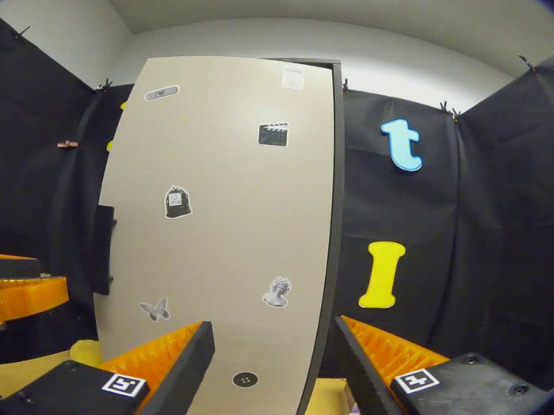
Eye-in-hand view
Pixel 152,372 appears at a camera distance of 8 centimeters.
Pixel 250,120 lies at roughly 39 centimeters from the camera.
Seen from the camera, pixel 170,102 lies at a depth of 40 centimeters.
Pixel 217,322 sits 35 centimeters from the camera.
